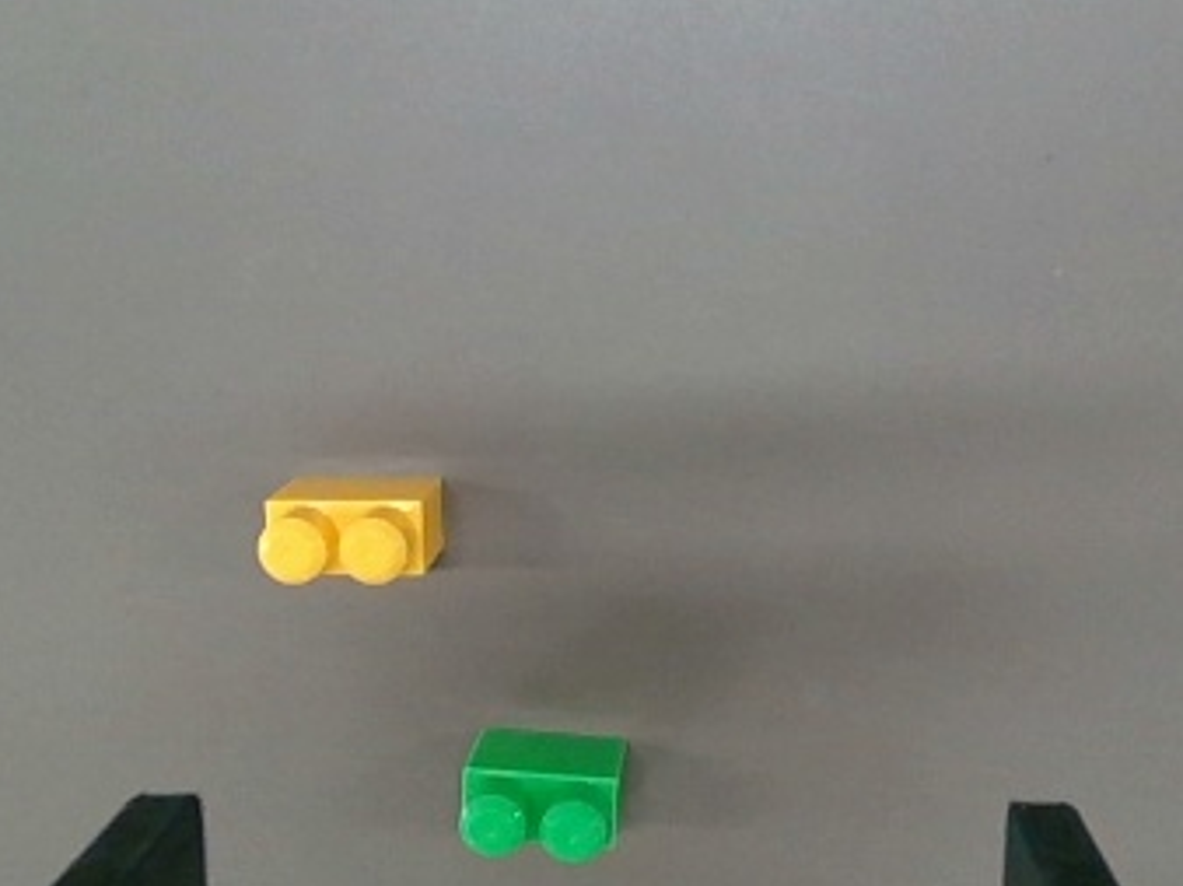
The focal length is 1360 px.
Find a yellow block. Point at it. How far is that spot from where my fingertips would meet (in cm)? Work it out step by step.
Where the fingertips would meet: pixel (611, 833), depth ≈ 16.4 cm
Yellow block: pixel (330, 530), depth ≈ 52.2 cm
Forward = object depth - fingertip depth = 52.2 - 16.4 = 35.8 cm
Right of the fingertips ≈ -13.1 cm
Down from the fingertips ≈ 1.9 cm
Total distance = √(forward² + right² + down²) = √(35.8² + (-13.1)² + 1.9²) = 38.2 cm
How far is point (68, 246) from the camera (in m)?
0.554
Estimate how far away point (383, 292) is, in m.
0.554
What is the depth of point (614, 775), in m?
0.546
